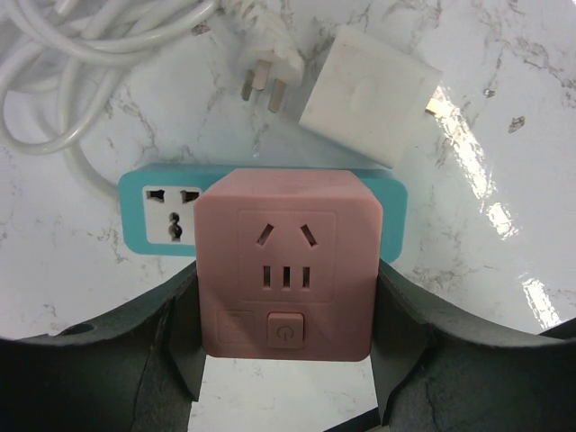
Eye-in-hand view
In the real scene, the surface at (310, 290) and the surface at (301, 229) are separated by 2.0 centimeters, point to point.
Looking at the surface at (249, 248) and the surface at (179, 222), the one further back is the surface at (179, 222).
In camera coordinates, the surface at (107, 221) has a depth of 23.2 centimeters.
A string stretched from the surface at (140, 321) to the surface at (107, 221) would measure 18.0 centimeters.
